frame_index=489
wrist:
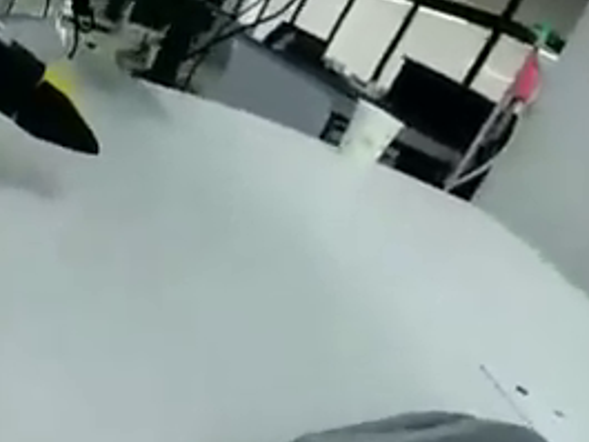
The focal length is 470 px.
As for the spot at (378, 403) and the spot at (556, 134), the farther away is the spot at (556, 134).
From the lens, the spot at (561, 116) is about 2.34 m away.
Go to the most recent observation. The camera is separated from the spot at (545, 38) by 3.13 m.
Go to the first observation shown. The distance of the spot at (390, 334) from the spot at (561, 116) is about 2.62 m.
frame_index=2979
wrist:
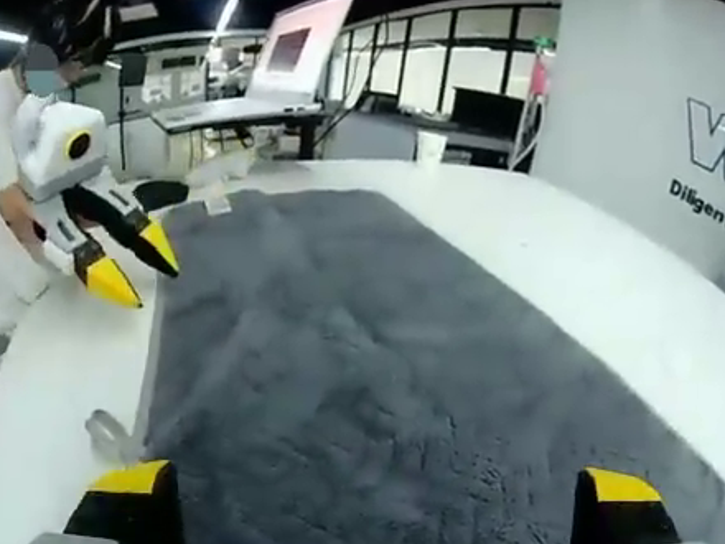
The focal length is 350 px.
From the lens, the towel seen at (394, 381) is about 0.20 m away.
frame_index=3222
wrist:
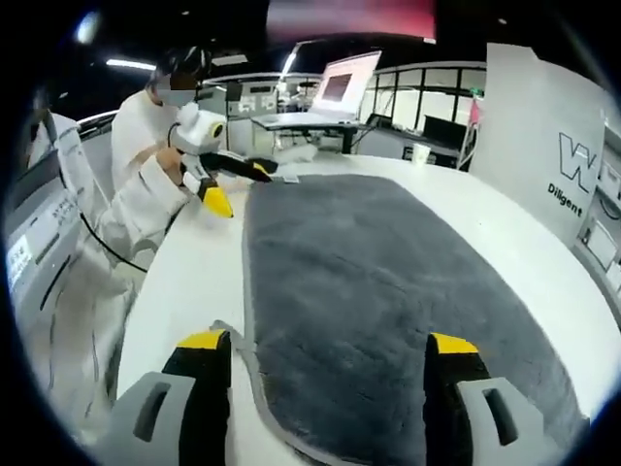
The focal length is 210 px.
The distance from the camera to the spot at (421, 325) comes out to 0.16 m.
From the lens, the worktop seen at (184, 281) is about 0.19 m away.
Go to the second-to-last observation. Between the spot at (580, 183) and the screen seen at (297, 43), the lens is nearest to the screen seen at (297, 43).
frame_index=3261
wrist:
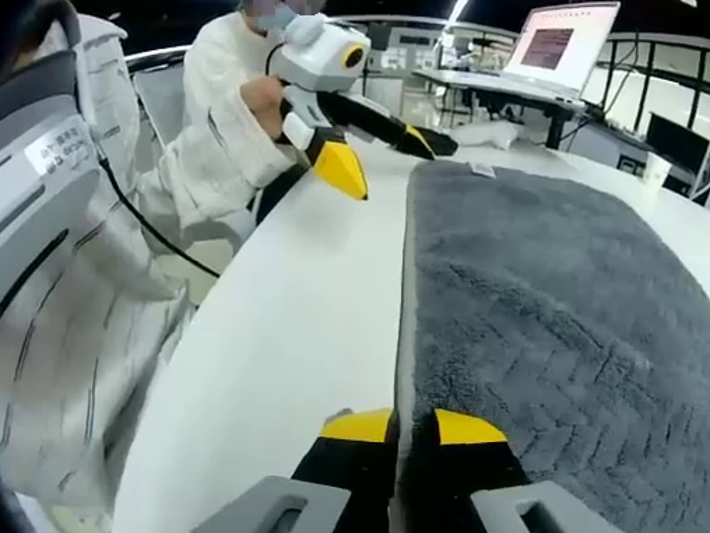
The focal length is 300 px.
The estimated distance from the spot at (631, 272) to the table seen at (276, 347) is 0.29 m.
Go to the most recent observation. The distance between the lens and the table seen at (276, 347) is 0.15 m.
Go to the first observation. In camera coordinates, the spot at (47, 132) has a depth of 0.20 m.
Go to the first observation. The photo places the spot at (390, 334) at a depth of 0.27 m.
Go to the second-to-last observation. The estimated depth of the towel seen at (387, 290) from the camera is 0.20 m.
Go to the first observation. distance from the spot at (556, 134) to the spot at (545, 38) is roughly 1.31 m
